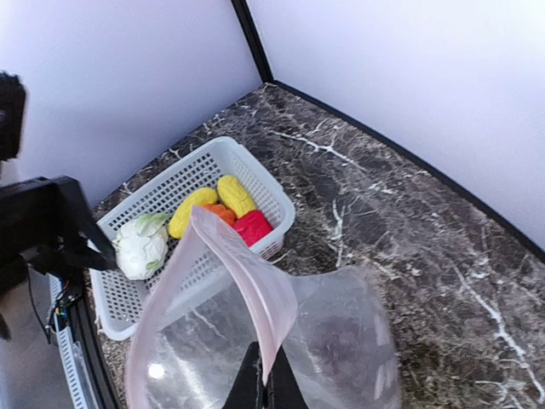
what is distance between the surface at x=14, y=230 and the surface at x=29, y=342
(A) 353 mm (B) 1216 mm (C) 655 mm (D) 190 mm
(C) 655 mm
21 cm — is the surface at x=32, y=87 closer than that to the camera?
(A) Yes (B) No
(B) No
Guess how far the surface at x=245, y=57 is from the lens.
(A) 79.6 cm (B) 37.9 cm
(A) 79.6 cm
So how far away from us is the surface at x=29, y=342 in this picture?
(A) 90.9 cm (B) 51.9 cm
(B) 51.9 cm
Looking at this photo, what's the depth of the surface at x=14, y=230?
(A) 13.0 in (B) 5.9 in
(B) 5.9 in
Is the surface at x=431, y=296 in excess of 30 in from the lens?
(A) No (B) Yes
(A) No
